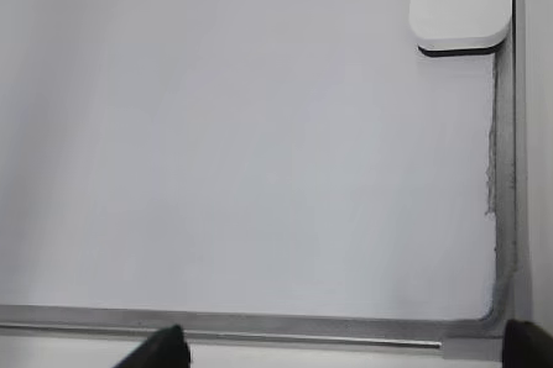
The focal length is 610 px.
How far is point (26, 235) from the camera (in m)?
0.415
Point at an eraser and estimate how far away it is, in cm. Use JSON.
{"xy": [458, 8], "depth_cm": 37.3}
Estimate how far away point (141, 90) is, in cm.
43.5
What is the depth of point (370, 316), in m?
0.346
